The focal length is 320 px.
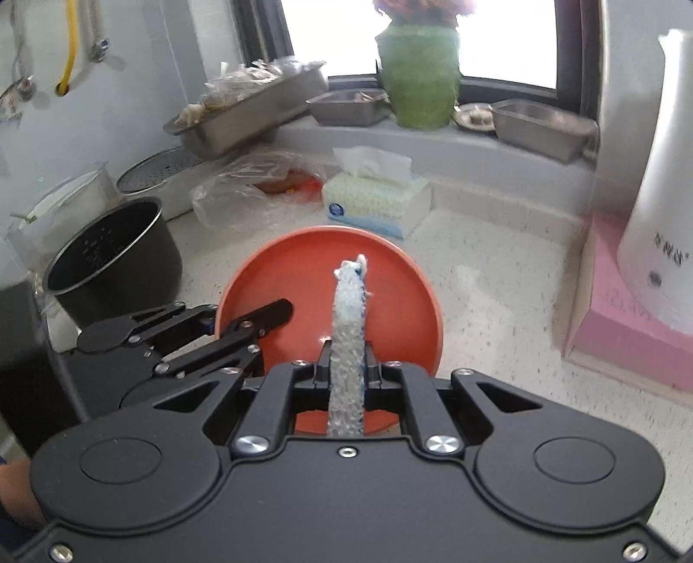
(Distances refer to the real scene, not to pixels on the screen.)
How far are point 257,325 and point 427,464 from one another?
0.174m

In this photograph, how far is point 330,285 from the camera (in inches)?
9.36

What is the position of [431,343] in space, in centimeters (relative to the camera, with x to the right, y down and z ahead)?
(5.3, 4.4, 19.6)

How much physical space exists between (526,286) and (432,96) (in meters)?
0.284

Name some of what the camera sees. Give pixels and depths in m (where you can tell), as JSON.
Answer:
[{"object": "crumpled plastic bag", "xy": [256, 186], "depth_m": 0.530}, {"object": "green vase", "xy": [420, 74], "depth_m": 0.370}, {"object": "bowl", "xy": [303, 277], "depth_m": 0.235}, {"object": "tissue box", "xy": [377, 204], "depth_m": 0.408}, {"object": "white kettle", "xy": [663, 173]}, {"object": "pink box", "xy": [628, 329]}]

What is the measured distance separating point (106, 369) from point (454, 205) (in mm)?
445

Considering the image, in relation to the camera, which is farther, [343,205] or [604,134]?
[343,205]

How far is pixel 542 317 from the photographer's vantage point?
0.289m

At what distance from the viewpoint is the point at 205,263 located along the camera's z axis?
0.446 metres

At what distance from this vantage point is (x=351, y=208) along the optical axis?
0.438 m

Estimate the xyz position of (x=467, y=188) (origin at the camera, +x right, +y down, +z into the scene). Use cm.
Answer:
(16.7, -11.7, 41.6)

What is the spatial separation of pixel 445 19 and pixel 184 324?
0.448 m

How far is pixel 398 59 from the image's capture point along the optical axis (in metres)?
0.366

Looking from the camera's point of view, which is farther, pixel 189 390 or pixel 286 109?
pixel 286 109

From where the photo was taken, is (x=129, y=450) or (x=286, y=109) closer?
(x=129, y=450)

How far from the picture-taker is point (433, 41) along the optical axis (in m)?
0.330

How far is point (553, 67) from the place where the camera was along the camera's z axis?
1.288 ft

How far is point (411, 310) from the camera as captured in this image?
0.214 m
